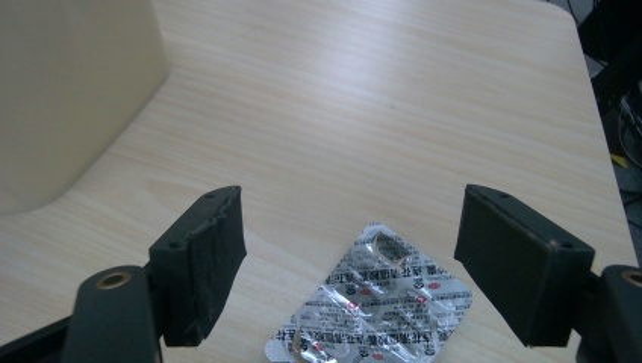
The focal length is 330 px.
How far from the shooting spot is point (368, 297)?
0.144 metres

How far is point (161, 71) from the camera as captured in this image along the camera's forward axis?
215mm

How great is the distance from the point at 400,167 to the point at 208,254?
0.156 metres

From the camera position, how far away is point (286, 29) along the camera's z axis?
0.271m

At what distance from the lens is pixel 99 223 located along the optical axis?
166 millimetres

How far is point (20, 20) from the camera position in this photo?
0.122 meters

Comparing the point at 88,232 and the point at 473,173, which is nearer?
the point at 88,232

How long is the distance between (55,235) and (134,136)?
0.219 feet

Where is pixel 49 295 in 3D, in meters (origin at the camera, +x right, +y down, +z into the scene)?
(-0.121, 0.051, 0.146)

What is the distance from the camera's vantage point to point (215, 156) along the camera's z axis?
19.5 centimetres

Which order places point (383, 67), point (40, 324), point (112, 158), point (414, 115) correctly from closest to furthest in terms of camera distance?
point (40, 324) → point (112, 158) → point (414, 115) → point (383, 67)

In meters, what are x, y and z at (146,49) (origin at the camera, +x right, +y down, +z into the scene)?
(-0.103, -0.078, 0.194)

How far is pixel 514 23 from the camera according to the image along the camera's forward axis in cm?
31.8

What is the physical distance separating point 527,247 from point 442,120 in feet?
0.586

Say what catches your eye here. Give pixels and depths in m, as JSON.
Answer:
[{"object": "silver blister pack", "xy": [374, 301], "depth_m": 0.143}]

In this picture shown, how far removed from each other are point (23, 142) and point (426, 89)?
0.788ft

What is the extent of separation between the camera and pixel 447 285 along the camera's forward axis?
0.487 feet

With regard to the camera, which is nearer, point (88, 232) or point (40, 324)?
point (40, 324)
